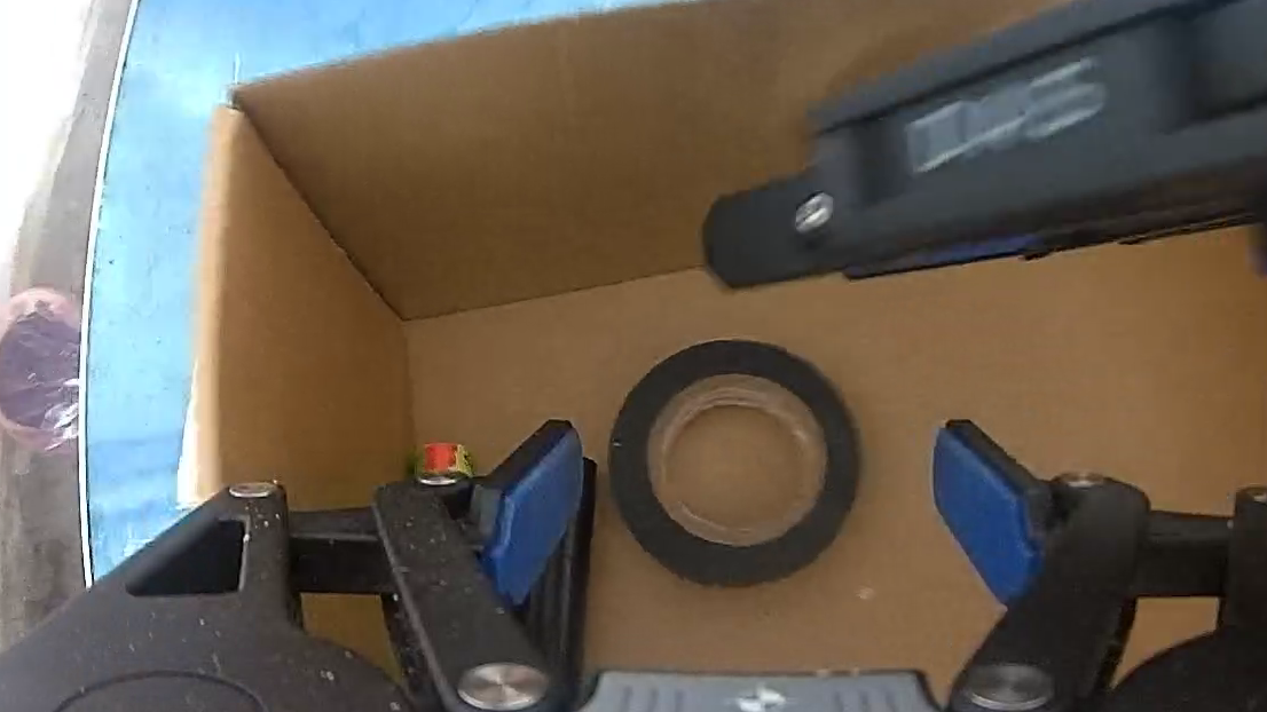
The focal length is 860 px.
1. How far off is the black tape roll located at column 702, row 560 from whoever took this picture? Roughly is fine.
21 centimetres.
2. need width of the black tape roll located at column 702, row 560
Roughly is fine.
7 centimetres.
